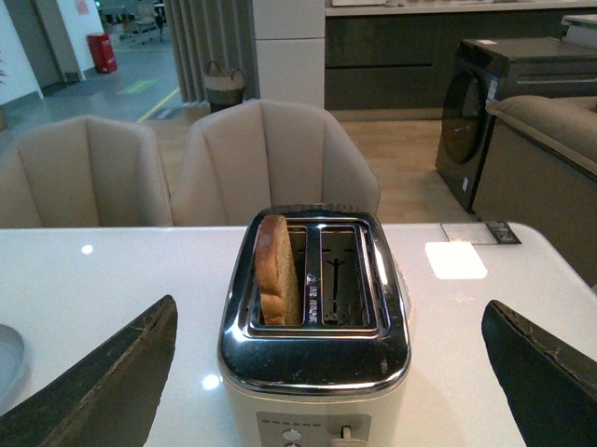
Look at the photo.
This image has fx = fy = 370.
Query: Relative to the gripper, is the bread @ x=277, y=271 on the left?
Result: yes
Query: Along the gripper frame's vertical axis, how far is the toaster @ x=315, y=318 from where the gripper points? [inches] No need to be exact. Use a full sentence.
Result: For the arm to point straight at the toaster @ x=315, y=318, its up/down shift in the end effector's frame is 6 in down.
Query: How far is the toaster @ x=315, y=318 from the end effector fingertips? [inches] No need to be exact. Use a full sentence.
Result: Right now, the toaster @ x=315, y=318 is 8 in from the gripper tips.
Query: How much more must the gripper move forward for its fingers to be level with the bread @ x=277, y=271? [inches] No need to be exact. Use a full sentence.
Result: In the pointing direction, the distance still to close between the jaws and the bread @ x=277, y=271 is 7 in.
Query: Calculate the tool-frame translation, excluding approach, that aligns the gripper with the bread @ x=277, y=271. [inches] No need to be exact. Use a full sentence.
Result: The sideways and vertical offset from the gripper's axis to the bread @ x=277, y=271 is 1 in left and 5 in down.
